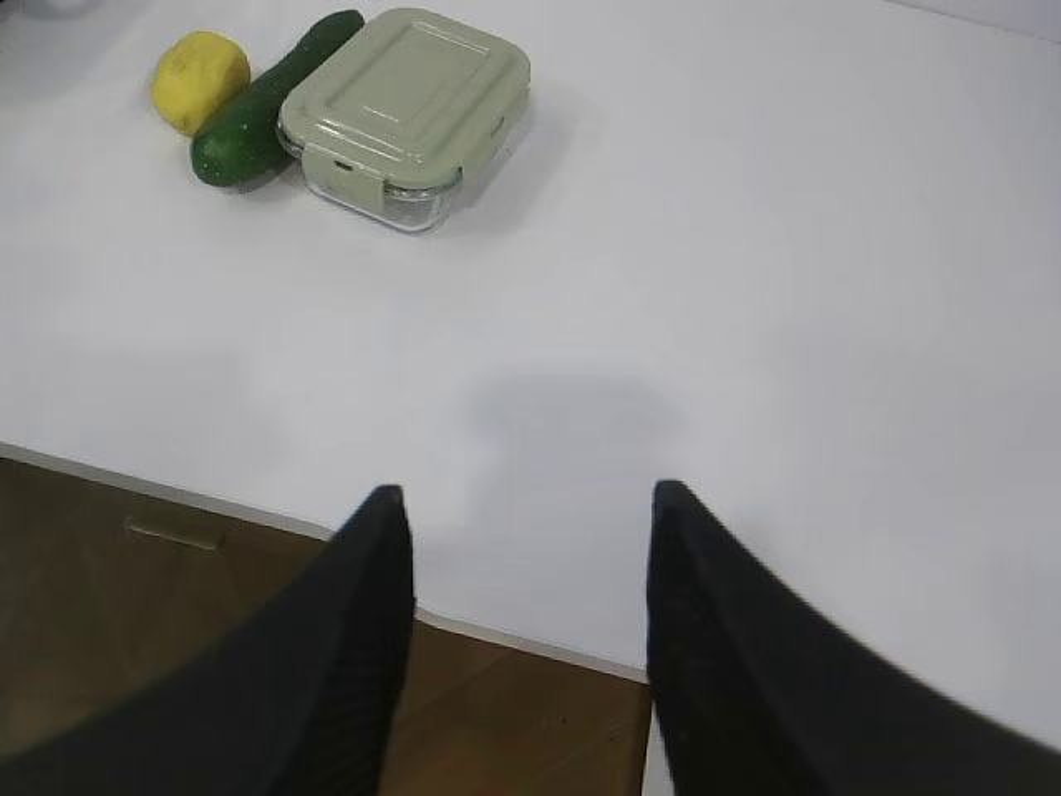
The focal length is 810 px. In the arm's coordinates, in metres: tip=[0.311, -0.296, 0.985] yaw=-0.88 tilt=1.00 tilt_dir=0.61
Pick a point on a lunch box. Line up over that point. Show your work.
Lunch box: pixel (402, 103)
Going straight down, the gripper lands at: (445, 753)
Gap right in the picture ≈ -0.039 m
Gap up in the picture ≈ 0.310 m
Picture right, in the arm's axes = (cos(yaw), sin(yaw)) = (cos(-0.88), sin(-0.88)) = (0.637, -0.771)
Picture up, in the arm's axes = (-sin(yaw), cos(yaw)) = (0.771, 0.637)
Move = gap right × picture right + gap up × picture up = -0.039 × (0.637, -0.771) + 0.310 × (0.771, 0.637) = (0.214, 0.228) m
New position = tip + move = (0.311, -0.296) + (0.214, 0.228) = (0.525, -0.068) m
Length of the move = √(0.214² + 0.228²) = 0.313 m
Lined up before the move (within 0.02 m)? 0.313 ≥ 0.02, so no
